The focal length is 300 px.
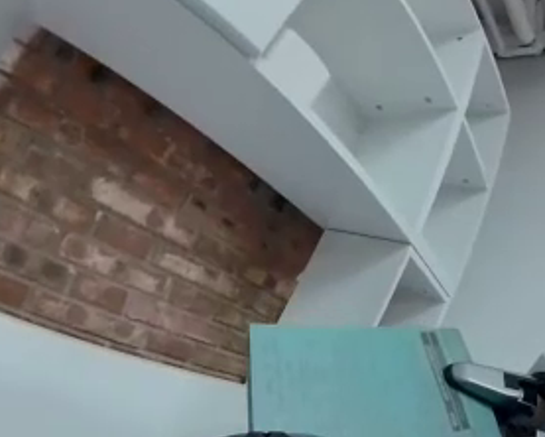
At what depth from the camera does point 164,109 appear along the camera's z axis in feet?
1.827

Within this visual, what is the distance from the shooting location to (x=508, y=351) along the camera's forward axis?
0.748m

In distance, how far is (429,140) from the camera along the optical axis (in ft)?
1.978

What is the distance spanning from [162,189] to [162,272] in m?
0.165

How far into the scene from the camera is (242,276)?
682mm

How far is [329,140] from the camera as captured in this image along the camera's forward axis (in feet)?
1.242

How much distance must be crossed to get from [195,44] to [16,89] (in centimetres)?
35.4

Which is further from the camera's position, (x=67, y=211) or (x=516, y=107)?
(x=516, y=107)

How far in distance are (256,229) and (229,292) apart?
6.31 inches

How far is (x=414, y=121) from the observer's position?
0.663 metres

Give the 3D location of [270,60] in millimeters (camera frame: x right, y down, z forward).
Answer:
(-1, -176, 326)

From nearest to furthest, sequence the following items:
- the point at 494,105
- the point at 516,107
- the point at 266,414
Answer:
1. the point at 266,414
2. the point at 494,105
3. the point at 516,107

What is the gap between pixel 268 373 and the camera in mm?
226

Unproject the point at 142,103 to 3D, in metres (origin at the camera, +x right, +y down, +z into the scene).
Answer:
(-0.236, -0.222, 0.533)

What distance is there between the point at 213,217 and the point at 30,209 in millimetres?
349

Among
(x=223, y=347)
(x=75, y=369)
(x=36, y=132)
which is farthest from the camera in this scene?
(x=223, y=347)

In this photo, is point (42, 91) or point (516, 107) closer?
point (42, 91)

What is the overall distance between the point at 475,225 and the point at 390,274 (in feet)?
1.319

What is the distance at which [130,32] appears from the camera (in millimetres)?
334

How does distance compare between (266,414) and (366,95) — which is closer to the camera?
(266,414)

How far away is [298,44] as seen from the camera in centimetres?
34.3

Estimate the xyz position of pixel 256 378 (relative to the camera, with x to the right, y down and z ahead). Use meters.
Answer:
(-0.013, 0.131, 0.219)

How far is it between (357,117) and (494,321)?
2.610ft
